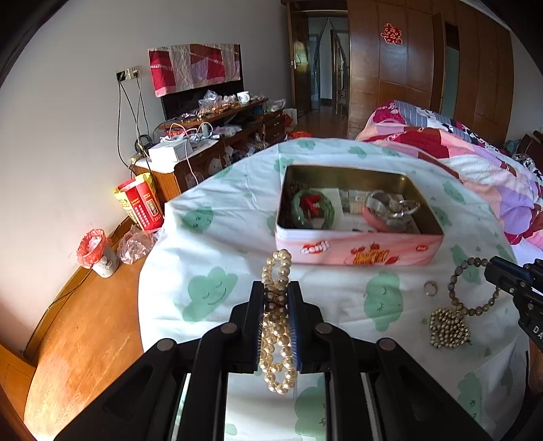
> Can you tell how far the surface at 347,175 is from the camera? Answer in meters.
0.307 meters.
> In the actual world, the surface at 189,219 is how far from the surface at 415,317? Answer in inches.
11.8 inches.
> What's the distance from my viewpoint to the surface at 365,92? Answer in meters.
2.252 meters.
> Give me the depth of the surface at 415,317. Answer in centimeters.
16.4 centimeters.
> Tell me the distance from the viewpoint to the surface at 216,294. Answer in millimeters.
188 millimeters.
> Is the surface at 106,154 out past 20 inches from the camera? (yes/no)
Yes.
